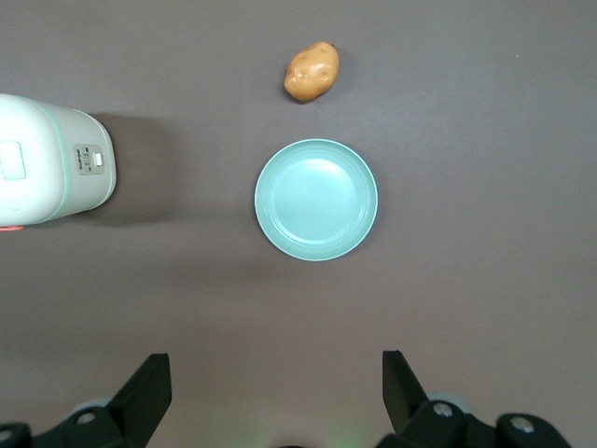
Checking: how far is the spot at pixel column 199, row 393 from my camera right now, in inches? Approximately 26.4 inches.
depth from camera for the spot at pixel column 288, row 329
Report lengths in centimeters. Approximately 64.2 centimeters.
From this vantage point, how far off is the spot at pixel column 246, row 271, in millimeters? Approximately 625 millimeters.
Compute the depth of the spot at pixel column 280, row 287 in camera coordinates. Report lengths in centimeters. Approximately 62.8 centimeters.
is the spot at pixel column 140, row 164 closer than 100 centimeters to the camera Yep.
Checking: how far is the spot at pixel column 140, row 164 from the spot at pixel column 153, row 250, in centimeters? Approximately 14.8 centimeters.
